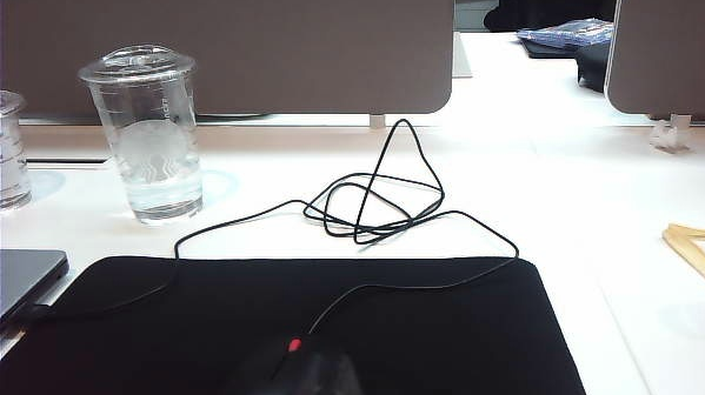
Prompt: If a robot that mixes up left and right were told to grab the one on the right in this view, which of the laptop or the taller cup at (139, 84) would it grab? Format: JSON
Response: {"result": "the laptop"}

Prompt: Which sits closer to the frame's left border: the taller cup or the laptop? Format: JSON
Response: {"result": "the laptop"}

